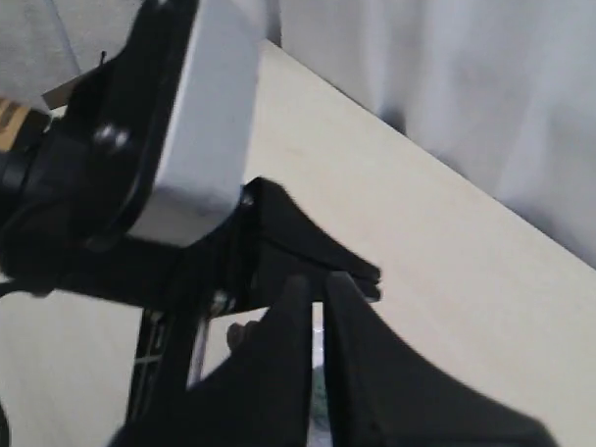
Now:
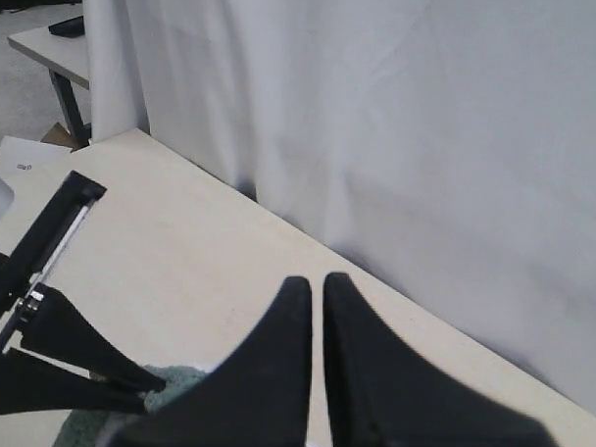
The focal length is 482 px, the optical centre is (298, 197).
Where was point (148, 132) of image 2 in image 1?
[279, 45]
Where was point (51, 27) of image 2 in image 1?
out of view
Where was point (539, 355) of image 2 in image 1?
out of view
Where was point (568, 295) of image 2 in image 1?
out of view
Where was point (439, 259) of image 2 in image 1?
out of view
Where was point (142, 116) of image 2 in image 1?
[273, 25]
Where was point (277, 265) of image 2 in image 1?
[434, 216]
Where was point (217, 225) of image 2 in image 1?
[359, 160]
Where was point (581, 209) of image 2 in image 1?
out of view
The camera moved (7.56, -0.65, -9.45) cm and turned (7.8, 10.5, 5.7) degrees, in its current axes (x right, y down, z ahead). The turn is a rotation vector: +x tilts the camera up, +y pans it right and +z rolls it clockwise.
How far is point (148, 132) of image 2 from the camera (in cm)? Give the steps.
Match in image 1: (279, 45)
Lens distortion: small
Corrected for the turn = (279, 45) rotated by (-7.8, -10.5, -5.7) degrees = (179, 119)
Shift in x = 179 - 148 = 31 px
Pixels from centre = 179 - 298 = -119 px
Depth = (focal length * move right - pixels from centre * move ahead) / shift = (482 * 7.56 - (-119) * (-9.45)) / 31 = (3643.92 - 1124.55) / 31 = 2519.37 / 31 = 81.3 cm
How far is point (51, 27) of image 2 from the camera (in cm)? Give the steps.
Match in image 1: out of view, so can't triangulate
Estimated depth ~ 116.2 cm
